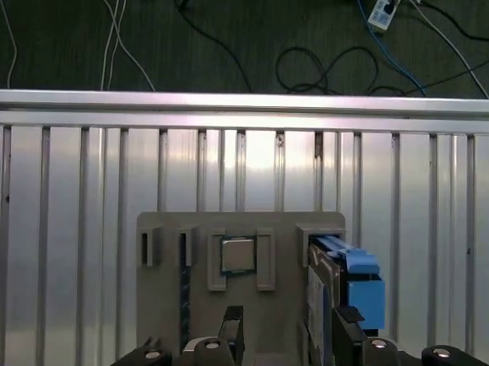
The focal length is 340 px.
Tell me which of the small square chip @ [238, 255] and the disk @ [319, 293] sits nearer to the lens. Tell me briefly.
Going with the disk.
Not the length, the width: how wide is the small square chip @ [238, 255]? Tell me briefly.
Maybe 32 mm.
